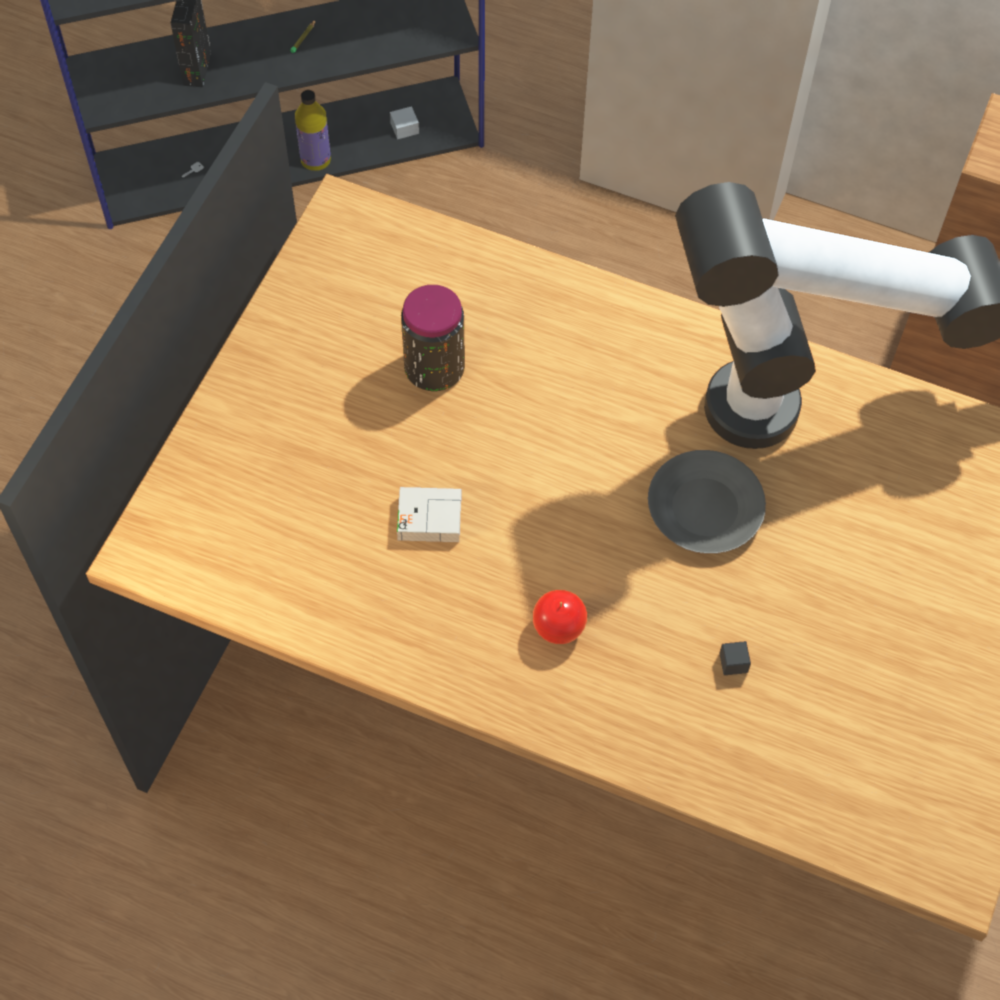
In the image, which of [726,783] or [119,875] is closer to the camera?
[726,783]

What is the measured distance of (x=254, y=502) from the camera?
7.946ft

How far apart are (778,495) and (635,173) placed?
1.486 meters

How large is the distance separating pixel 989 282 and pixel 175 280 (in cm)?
109.4

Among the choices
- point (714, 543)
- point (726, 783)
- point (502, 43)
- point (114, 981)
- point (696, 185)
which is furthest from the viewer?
point (502, 43)

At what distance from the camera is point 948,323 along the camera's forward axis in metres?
2.294

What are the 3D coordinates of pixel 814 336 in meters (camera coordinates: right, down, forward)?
(0.643, -0.334, 3.658)

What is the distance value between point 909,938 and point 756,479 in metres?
1.065

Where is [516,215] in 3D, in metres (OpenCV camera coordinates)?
(0.035, -0.604, 3.801)

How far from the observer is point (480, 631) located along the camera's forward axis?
2.333 metres

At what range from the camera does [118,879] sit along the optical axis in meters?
3.096

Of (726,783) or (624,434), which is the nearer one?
(726,783)

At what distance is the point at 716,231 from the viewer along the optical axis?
82.62 inches

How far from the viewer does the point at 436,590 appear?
7.745ft

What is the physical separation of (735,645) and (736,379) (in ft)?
1.202

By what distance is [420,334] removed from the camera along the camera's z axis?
7.847ft

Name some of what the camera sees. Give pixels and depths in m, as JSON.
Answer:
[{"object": "plate", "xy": [706, 501], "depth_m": 2.425}, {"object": "jar", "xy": [433, 337], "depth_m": 2.395}]

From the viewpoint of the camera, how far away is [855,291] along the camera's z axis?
2215 mm
